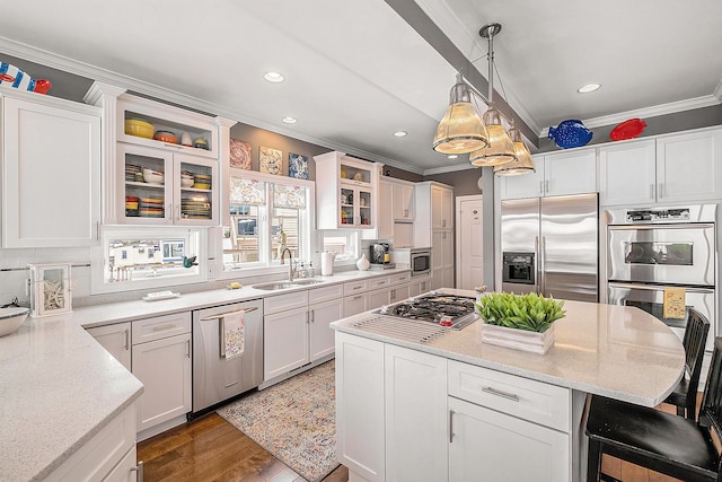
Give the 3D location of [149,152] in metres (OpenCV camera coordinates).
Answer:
(-1.59, -0.66, 2.52)

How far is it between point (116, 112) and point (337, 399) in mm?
2411

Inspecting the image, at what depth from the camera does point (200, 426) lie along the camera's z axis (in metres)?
2.46

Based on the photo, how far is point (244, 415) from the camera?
8.47 feet

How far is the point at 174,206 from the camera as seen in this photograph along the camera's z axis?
2.66 m

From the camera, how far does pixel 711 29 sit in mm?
2100

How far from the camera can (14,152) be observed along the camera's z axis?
6.50 ft

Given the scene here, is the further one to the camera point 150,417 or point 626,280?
point 626,280

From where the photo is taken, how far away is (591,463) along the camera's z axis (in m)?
1.29

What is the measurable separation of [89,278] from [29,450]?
207 centimetres

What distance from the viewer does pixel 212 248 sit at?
3205 mm

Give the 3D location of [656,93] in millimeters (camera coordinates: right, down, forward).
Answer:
(2683, -1344, 3039)

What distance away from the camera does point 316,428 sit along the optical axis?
240 cm

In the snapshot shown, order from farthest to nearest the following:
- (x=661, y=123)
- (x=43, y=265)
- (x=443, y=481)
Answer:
1. (x=661, y=123)
2. (x=43, y=265)
3. (x=443, y=481)

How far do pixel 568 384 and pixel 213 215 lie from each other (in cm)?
276

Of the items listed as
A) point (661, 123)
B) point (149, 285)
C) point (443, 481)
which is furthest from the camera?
point (661, 123)

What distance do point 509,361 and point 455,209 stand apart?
4905 millimetres

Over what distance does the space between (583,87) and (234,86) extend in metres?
2.98

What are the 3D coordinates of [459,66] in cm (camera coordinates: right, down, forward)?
(62, -109, 208)

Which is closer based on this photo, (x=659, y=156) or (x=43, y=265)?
(x=43, y=265)

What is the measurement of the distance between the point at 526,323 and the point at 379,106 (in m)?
2.50

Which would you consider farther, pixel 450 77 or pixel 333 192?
pixel 333 192

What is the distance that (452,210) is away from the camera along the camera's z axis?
6000 mm
